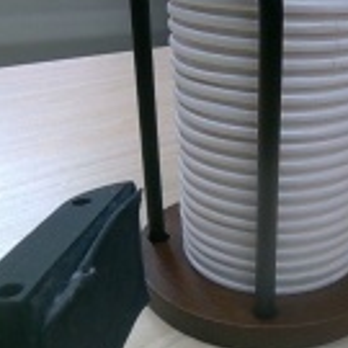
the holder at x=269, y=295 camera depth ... 7.2 inches
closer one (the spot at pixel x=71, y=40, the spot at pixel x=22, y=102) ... the spot at pixel x=22, y=102
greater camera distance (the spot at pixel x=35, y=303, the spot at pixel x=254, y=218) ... the spot at pixel x=254, y=218
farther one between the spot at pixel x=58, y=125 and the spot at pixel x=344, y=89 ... the spot at pixel x=58, y=125
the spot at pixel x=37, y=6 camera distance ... 63.7 inches
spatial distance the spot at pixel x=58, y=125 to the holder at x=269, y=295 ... 9.5 inches
